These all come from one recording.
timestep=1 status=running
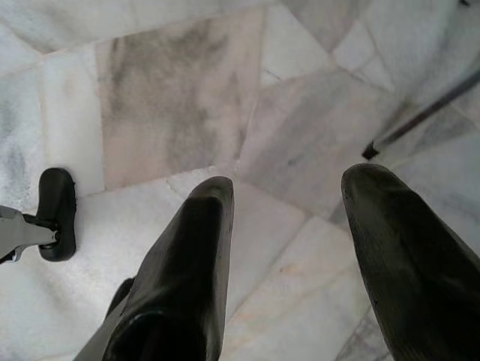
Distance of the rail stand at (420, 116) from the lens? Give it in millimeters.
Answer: 529
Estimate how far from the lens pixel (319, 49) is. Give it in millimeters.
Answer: 648
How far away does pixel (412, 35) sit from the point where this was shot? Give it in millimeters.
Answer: 658
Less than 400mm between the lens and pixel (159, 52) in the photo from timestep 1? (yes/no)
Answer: no
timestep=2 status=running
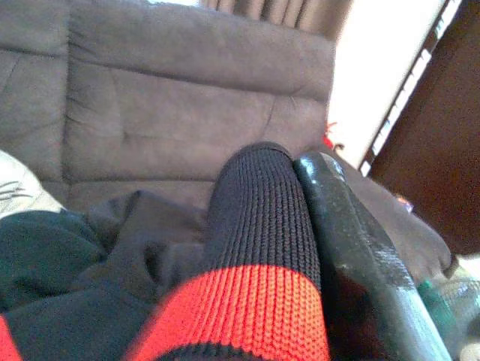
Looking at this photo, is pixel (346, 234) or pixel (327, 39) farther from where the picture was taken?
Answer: pixel (327, 39)
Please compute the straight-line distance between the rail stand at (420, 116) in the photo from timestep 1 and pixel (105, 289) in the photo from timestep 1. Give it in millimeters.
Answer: 694
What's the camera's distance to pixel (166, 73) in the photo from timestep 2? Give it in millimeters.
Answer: 856
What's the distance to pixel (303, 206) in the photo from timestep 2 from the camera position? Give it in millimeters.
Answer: 68
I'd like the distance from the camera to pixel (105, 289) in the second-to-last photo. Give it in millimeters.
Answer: 629
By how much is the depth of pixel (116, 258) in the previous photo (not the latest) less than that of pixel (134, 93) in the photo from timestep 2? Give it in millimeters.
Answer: 191
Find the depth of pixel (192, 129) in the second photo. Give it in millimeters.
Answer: 888
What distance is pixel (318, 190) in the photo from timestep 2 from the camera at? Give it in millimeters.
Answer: 72
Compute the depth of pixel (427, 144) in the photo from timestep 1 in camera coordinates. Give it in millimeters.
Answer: 663
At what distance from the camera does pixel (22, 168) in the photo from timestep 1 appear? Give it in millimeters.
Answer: 618
